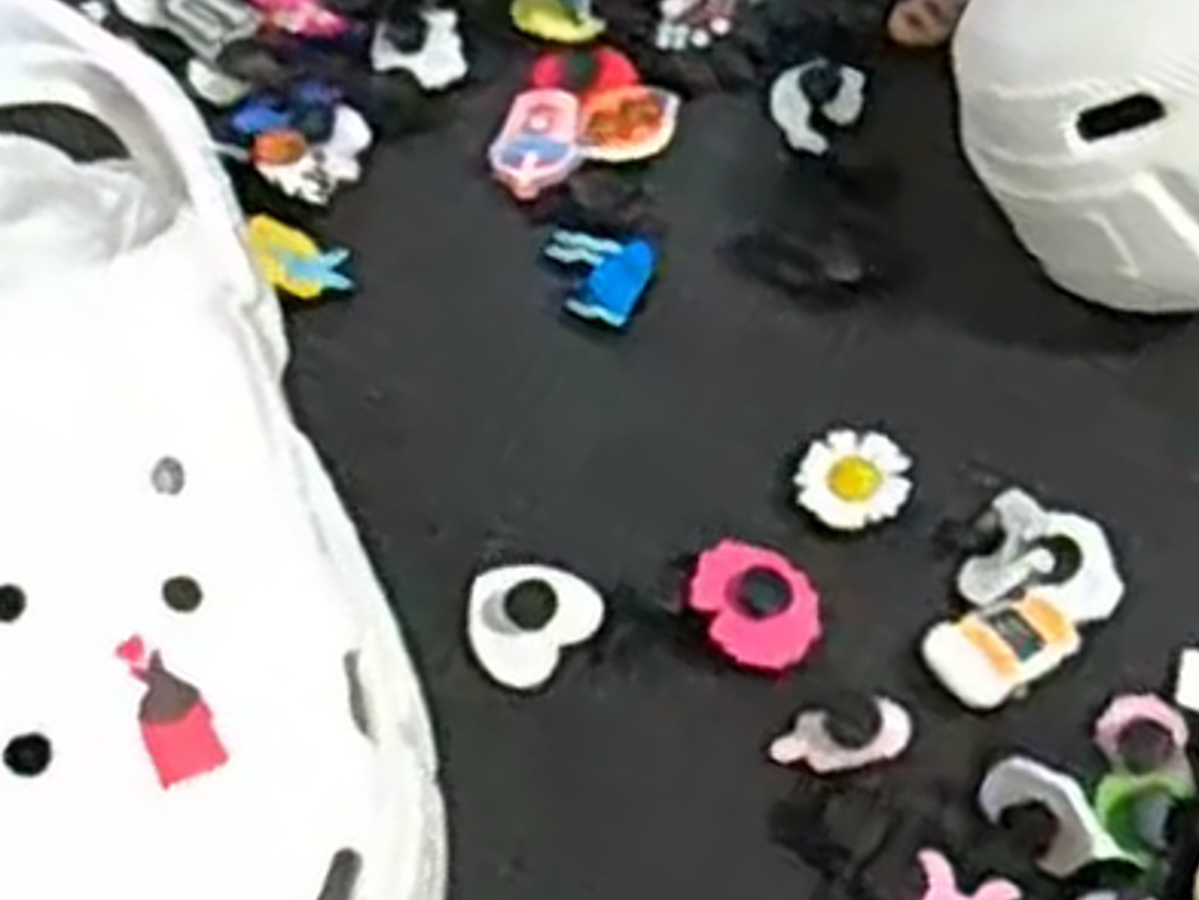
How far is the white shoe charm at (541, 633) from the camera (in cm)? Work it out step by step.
Edges: (464, 617), (606, 617)
True size ≈ 3.0 cm
Size in the image = 606 - 464 = 142 px
Focal length ≈ 2150 px
Distance = focal length × true size / size in the image = 2150 × 3.0 / 142 = 45.4 cm
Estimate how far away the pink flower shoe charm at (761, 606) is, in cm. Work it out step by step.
Edges: (684, 606), (821, 606)
True size ≈ 2.9 cm
Size in the image = 821 - 684 = 137 px
Distance = focal length × true size / size in the image = 2150 × 2.9 / 137 = 45.5 cm
